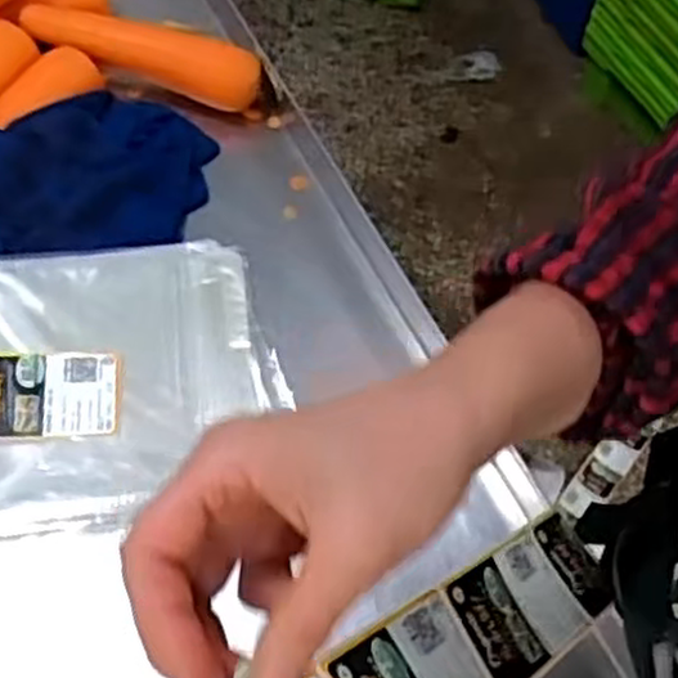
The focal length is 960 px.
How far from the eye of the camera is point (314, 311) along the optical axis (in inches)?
26.56

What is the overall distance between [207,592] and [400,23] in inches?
92.65

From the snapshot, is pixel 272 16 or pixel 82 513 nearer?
pixel 82 513

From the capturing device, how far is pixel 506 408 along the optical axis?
321 mm

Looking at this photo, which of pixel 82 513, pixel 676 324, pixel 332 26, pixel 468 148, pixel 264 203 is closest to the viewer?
pixel 676 324

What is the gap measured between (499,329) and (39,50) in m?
0.57

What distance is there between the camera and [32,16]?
0.76 m

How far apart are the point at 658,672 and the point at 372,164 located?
168.5 centimetres

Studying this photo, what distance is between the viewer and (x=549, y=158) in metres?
2.10

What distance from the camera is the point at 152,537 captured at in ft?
0.95

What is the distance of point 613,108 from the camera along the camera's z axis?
7.524ft

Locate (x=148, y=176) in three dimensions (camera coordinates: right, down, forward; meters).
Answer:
(-0.143, -0.122, 0.719)

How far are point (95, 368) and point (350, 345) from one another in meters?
0.17

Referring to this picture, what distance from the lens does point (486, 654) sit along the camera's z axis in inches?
17.54

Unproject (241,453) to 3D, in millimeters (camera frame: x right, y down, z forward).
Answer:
(-31, 36, 301)

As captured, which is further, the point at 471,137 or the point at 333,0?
the point at 333,0

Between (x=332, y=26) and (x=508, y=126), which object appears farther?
(x=332, y=26)

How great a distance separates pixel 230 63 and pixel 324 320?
0.780 ft

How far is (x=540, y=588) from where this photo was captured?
1.654ft

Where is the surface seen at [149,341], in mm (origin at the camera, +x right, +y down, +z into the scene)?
(-129, 2, 652)

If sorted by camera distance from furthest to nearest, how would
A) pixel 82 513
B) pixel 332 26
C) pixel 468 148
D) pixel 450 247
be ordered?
1. pixel 332 26
2. pixel 468 148
3. pixel 450 247
4. pixel 82 513

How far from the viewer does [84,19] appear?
0.77 meters

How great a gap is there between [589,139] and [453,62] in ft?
1.45
